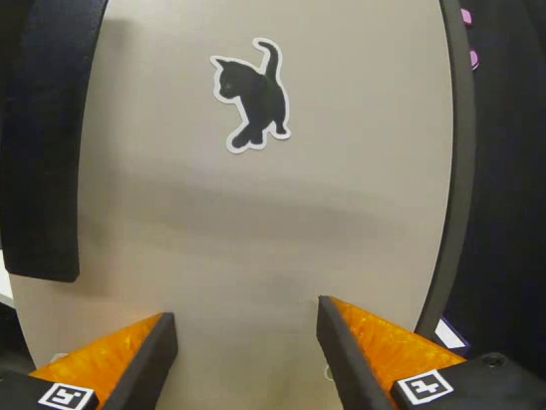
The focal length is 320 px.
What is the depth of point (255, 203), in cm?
14.0
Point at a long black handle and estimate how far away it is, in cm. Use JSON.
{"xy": [51, 219], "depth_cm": 10.7}
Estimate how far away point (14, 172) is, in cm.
10.1
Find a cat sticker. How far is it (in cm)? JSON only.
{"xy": [246, 85], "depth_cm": 13.6}
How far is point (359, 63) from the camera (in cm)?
14.2
